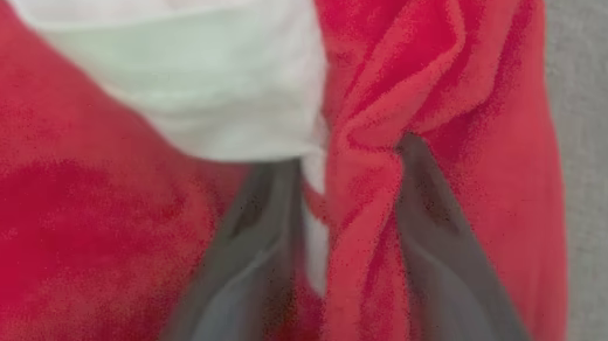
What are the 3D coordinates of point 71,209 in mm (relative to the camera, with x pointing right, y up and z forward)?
(-40, -7, 106)

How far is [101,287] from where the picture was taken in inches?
3.99

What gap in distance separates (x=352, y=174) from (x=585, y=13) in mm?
97

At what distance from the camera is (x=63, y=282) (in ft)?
0.333

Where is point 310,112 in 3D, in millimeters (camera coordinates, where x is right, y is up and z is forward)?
(1, 10, 97)

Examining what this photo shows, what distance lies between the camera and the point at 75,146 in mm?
106

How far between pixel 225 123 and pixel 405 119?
0.030 m

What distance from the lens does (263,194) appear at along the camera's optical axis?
9.1 cm

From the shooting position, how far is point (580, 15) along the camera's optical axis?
0.471 feet

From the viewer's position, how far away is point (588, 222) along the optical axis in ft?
0.450

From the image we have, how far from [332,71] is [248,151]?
0.020 m

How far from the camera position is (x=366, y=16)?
102 mm

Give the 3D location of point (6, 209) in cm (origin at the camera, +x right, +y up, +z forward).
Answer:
(-5.1, -0.6, 10.5)

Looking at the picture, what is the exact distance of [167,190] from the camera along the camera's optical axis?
0.107 meters

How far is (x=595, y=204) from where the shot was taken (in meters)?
0.138
